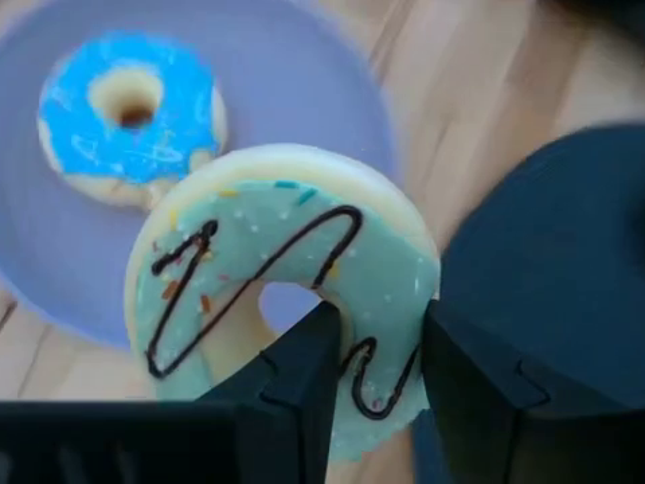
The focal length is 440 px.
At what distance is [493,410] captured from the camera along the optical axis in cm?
6.4

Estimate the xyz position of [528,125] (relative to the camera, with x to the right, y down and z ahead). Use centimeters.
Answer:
(13.2, -7.4, 27.1)

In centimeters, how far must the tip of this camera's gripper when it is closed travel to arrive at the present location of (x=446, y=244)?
14.5

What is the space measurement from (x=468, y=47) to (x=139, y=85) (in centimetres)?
20.2

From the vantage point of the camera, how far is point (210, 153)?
0.654 feet

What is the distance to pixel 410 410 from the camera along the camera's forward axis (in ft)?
0.35

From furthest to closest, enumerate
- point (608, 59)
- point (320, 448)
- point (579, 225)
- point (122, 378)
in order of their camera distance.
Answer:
point (608, 59) > point (579, 225) > point (122, 378) > point (320, 448)

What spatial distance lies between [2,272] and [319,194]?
6.51 inches

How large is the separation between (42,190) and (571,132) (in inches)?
11.93

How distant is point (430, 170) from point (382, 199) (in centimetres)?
16.8

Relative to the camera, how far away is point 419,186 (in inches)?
9.76

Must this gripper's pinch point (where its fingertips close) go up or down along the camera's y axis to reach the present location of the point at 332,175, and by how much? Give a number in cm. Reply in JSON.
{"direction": "up", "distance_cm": 3.4}

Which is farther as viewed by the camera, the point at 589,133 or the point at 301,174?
the point at 589,133

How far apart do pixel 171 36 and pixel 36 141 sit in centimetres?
8.5

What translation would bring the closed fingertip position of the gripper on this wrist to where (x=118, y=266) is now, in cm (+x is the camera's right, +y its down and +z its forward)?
(-11.0, -0.9, 9.7)

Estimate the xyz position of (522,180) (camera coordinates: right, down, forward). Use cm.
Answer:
(12.1, -3.7, 25.7)

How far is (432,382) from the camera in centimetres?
9.3

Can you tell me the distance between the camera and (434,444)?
21.2 cm

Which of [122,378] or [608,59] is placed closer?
[122,378]

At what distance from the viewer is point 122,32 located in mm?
225

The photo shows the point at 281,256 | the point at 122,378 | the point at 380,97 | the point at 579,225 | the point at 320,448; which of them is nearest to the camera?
the point at 320,448

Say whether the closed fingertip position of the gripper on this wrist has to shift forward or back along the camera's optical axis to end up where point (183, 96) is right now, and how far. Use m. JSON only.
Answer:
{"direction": "forward", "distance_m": 0.092}

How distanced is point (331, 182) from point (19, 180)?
0.584 ft

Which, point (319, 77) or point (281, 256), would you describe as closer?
point (281, 256)

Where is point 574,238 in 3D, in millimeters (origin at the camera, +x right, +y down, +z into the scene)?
(151, -2, 253)

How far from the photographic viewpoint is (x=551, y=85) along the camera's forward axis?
0.925ft

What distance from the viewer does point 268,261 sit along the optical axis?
0.321 ft
